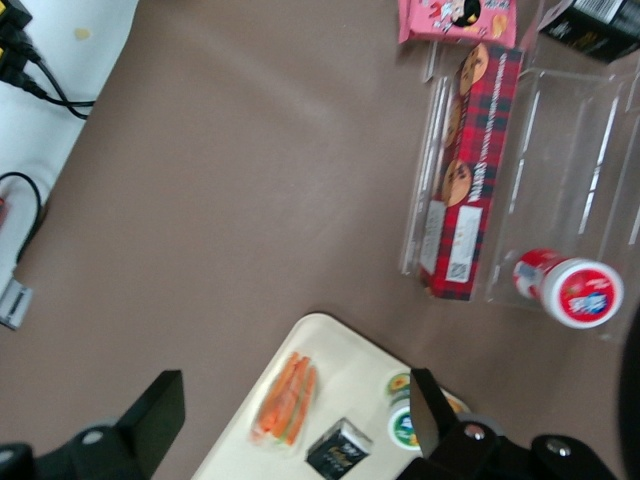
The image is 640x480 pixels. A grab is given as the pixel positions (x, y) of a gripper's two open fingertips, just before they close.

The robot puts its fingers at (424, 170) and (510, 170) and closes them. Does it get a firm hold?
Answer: Yes

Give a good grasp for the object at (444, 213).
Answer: [[422, 182], [509, 175]]

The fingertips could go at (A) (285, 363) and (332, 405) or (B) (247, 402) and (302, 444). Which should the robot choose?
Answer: B

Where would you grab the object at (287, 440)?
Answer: [[251, 396], [310, 436]]

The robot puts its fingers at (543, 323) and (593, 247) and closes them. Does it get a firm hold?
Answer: Yes

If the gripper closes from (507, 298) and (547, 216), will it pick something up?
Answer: No

